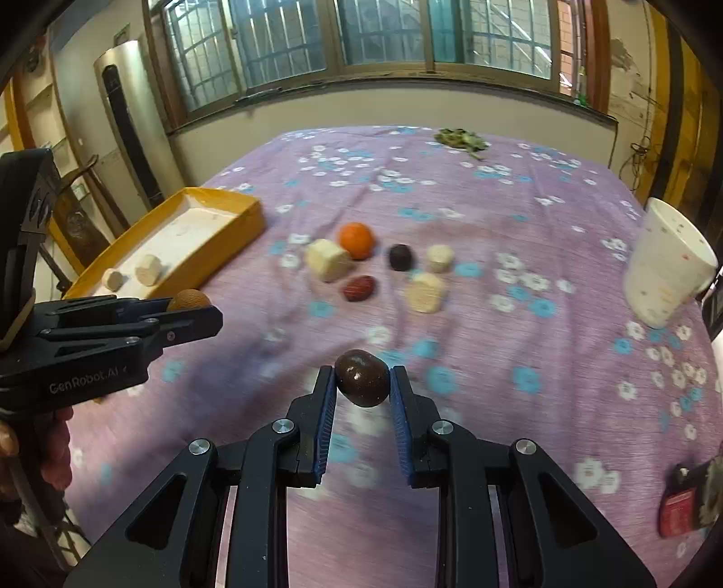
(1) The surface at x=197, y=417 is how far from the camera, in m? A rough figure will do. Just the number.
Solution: 0.17
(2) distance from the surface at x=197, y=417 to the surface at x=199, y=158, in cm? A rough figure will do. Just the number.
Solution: 205
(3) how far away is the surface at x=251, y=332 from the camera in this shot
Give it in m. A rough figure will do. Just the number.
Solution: 0.22
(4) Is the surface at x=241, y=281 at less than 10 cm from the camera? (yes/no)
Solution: No.
